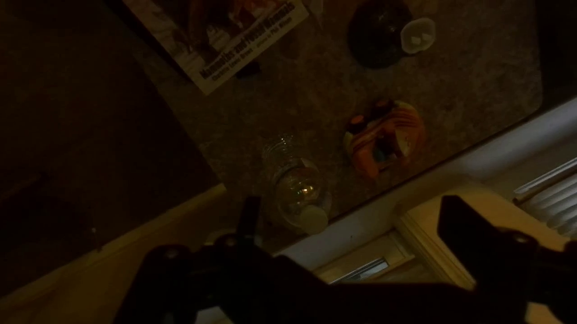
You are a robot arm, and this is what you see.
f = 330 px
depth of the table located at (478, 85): 52.1 centimeters
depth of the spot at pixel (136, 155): 100.0 centimeters
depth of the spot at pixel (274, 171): 39.2 centimeters
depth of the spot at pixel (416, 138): 47.3 centimeters
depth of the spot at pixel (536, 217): 58.9 centimeters
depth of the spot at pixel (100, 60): 88.2 centimeters
